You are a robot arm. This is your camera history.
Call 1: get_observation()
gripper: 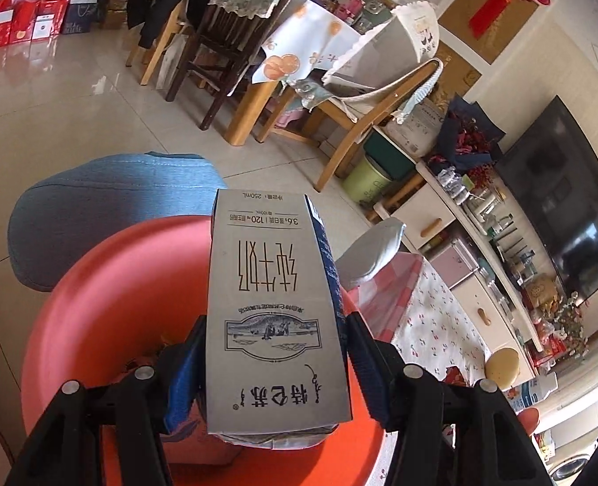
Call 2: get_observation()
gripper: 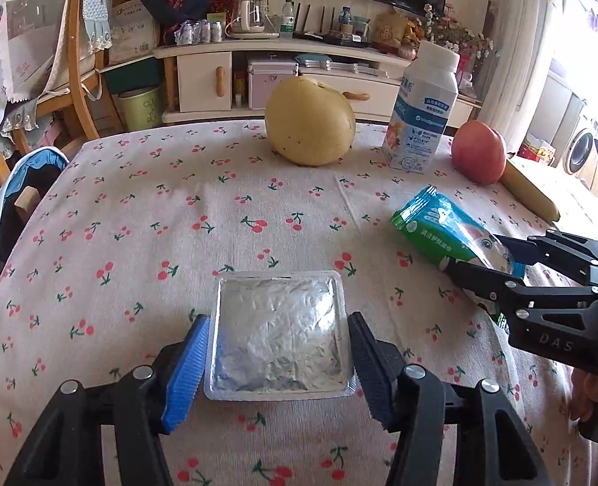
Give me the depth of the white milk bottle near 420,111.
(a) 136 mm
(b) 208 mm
b

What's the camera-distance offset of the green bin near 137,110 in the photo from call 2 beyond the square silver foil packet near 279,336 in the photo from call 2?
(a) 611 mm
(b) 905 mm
b

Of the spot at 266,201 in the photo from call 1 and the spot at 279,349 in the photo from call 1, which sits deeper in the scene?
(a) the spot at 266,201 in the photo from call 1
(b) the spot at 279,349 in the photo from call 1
a

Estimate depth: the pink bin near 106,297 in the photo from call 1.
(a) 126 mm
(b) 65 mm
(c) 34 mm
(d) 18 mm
a

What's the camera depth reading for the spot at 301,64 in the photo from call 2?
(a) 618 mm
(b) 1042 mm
b

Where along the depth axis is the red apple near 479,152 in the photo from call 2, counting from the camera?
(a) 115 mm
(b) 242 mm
b

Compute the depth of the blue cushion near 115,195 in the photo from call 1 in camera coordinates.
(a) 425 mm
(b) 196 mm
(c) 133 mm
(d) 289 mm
b

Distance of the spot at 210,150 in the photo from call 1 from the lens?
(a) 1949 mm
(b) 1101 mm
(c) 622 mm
b

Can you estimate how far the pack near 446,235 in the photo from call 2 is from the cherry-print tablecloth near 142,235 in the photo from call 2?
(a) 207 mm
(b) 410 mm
a

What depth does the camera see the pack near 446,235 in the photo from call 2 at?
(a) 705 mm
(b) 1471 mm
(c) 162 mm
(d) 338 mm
c

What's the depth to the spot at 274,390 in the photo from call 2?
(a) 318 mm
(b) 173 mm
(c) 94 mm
c

